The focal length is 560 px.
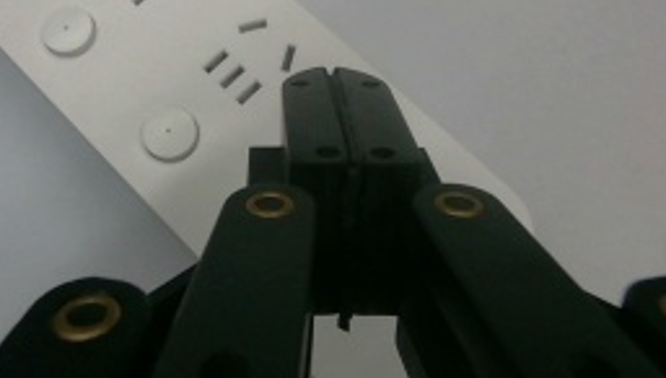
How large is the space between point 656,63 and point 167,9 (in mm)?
157

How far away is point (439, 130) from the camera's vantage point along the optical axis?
150mm

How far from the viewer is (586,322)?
2.39 inches

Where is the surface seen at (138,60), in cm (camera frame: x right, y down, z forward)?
(-5.3, -3.5, 14.8)

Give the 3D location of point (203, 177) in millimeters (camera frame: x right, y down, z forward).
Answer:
(-34, -3, 143)

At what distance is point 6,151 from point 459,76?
14.9 cm

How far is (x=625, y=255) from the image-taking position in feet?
0.575

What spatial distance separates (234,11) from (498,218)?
0.105 m

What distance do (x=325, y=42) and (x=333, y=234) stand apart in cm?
8.0

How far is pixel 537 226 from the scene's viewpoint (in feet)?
0.577

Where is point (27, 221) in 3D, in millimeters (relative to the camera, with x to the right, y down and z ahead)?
(-95, 10, 169)

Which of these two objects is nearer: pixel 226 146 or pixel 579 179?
pixel 226 146

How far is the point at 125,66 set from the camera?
0.485ft

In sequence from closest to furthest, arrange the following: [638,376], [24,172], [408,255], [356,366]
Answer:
[638,376] → [408,255] → [356,366] → [24,172]

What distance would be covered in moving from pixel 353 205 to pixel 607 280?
0.388 ft

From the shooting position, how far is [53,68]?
0.480ft

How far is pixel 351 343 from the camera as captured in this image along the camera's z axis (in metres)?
0.136

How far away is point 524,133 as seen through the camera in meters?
0.182

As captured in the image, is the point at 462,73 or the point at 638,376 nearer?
the point at 638,376

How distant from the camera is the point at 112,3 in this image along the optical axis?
0.151 metres

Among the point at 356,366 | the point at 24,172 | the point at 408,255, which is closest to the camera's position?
the point at 408,255

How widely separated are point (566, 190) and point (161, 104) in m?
0.123

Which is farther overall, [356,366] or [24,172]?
[24,172]
